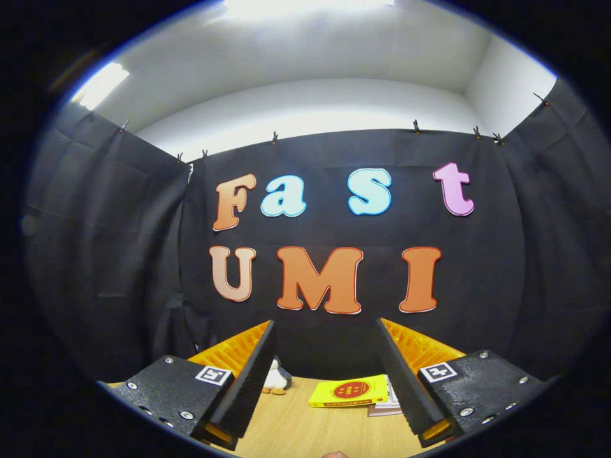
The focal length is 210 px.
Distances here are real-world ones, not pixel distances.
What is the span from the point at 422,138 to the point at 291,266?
0.851m

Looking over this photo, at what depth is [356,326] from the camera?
0.694 meters

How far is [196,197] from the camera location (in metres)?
1.079

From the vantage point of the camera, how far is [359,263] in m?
0.729

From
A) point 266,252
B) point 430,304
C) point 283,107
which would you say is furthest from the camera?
point 283,107

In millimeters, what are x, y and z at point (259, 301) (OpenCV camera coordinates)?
(-205, 353, 836)

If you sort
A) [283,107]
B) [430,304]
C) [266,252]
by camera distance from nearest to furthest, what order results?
[430,304] < [266,252] < [283,107]

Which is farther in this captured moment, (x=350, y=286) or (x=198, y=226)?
(x=198, y=226)

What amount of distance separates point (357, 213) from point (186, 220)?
0.923m

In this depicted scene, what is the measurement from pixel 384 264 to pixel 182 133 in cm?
199.0

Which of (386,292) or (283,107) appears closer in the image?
(386,292)

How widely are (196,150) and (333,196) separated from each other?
1.236 metres

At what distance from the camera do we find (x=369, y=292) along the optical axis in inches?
27.64

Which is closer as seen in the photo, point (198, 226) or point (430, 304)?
point (430, 304)

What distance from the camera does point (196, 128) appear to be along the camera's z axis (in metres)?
1.425

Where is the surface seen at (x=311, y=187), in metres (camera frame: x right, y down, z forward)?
(0.023, -0.195, 0.846)

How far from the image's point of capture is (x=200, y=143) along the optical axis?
1.360 m

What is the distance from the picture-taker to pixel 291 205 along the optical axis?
0.863 m

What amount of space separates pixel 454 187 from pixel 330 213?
20.68 inches

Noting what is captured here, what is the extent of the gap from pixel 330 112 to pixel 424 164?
77.3cm

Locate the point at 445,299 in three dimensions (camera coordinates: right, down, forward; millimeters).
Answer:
(520, 304, 614)

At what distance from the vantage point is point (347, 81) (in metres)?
1.188

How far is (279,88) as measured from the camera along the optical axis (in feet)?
4.279
